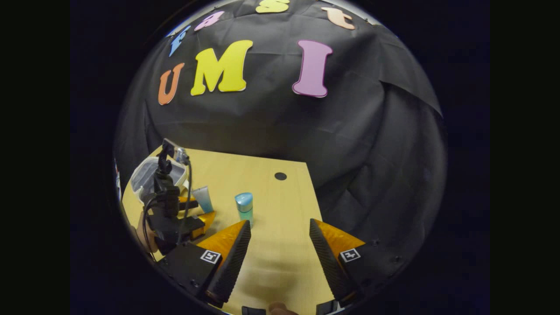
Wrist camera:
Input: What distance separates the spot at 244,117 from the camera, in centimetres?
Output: The camera is 65.5 cm from the spot at 244,117.
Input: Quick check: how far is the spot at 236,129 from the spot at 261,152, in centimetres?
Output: Around 20.2 cm, point to point.
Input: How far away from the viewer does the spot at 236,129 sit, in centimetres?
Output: About 69.3 cm.
